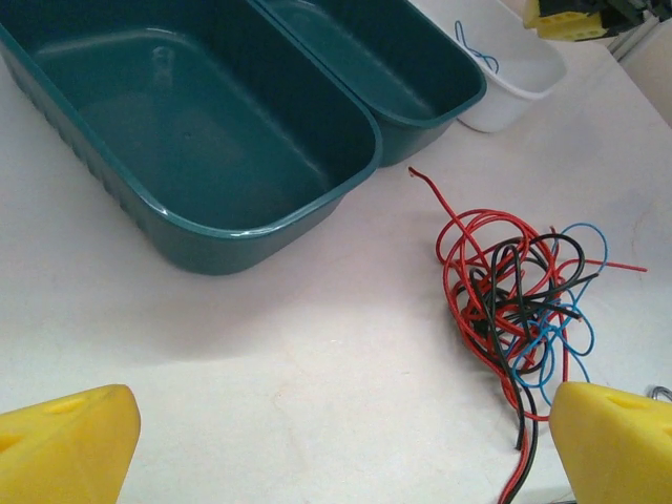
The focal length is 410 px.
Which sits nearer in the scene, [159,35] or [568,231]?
[159,35]

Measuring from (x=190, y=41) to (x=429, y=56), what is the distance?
221 millimetres

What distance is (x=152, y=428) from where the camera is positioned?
199mm

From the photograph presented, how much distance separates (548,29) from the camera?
15.83 inches

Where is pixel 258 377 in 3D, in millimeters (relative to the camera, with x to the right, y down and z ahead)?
(-43, 70, 229)

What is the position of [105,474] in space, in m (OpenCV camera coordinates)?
(-0.047, 0.045, 0.083)

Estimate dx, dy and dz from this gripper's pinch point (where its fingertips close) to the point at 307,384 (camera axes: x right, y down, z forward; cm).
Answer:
(-1.9, 4.2, 14.3)

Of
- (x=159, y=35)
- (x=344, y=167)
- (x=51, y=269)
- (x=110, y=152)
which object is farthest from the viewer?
(x=159, y=35)

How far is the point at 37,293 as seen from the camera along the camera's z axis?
0.211m

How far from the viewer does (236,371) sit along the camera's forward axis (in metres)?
0.227

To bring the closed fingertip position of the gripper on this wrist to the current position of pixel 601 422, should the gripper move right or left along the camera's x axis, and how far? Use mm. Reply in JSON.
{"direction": "right", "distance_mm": 48}

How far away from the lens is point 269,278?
263mm

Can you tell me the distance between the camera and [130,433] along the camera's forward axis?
0.303ft

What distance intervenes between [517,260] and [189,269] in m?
0.200

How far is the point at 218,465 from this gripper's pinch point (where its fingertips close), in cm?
14.1

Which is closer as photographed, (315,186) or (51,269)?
(51,269)

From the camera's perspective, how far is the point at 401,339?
27.5 centimetres

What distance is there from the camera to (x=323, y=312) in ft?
0.868

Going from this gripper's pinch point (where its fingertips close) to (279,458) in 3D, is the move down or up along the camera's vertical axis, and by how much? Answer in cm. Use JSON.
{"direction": "down", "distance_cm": 7.2}

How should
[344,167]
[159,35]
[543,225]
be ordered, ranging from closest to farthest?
1. [344,167]
2. [159,35]
3. [543,225]

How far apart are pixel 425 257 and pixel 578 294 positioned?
154 millimetres

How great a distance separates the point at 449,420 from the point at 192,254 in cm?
18.3

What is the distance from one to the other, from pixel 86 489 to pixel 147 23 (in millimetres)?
352

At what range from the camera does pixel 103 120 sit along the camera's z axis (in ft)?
0.909

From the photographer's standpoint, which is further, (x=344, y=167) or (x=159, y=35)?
(x=159, y=35)

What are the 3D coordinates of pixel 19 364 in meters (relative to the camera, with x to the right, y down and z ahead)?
(-0.150, 0.054, 0.193)

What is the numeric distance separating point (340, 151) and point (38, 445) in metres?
0.263
